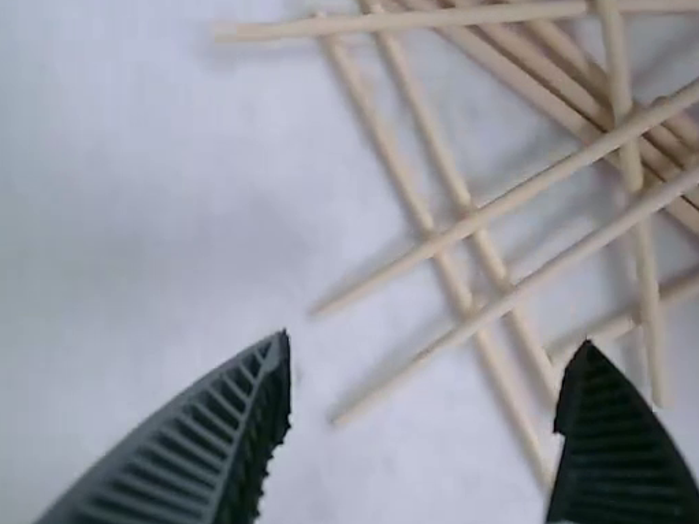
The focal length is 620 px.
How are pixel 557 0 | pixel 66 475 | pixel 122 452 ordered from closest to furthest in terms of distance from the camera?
pixel 122 452 → pixel 557 0 → pixel 66 475

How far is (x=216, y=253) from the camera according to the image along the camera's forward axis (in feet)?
0.705

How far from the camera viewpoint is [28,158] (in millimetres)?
220

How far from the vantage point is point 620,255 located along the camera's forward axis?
202mm

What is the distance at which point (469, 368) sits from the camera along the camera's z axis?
0.209 m

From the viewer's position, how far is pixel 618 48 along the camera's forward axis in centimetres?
19.4

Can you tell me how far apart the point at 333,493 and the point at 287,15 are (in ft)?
0.540

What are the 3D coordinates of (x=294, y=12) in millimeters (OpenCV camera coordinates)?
(-19, -85, 207)

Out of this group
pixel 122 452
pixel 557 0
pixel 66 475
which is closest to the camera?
pixel 122 452

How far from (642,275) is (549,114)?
0.194 feet

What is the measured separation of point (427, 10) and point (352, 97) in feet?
0.123

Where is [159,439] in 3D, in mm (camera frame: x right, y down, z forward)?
(-29, 27, 96)

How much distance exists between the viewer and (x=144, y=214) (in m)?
0.217

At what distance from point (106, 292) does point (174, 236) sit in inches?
1.28

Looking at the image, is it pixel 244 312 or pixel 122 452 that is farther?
pixel 244 312

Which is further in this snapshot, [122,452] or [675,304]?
[675,304]

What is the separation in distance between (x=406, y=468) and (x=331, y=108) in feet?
0.409

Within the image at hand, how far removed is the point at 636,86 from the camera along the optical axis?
0.650 feet

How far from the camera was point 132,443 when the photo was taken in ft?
0.309

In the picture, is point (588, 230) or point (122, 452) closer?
point (122, 452)

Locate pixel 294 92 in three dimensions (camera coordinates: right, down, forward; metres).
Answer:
(-0.019, -0.058, 0.209)

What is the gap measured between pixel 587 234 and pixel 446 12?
8.5 centimetres

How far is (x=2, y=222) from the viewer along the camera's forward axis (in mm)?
222
